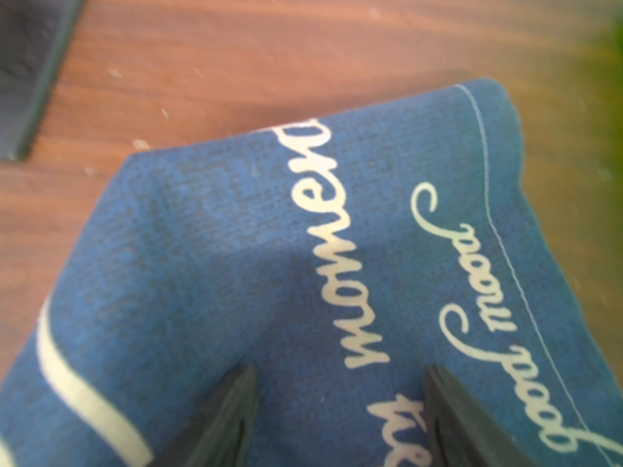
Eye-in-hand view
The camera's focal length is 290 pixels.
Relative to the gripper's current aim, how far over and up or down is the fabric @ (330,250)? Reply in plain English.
Needs 0.4cm to the right and 3.2cm up to point at the fabric @ (330,250).
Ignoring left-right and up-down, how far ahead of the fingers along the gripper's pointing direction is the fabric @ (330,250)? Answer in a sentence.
The fabric @ (330,250) is 2.4cm ahead.
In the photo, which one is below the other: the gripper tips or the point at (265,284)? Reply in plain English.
In the photo, the gripper tips are below the point at (265,284).
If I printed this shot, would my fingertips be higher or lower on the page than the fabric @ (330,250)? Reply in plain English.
The fingertips are lower in the shot.
